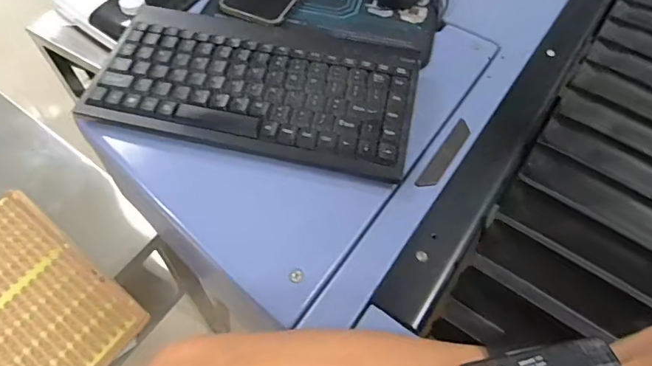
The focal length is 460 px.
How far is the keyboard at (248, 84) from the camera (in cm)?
42.5
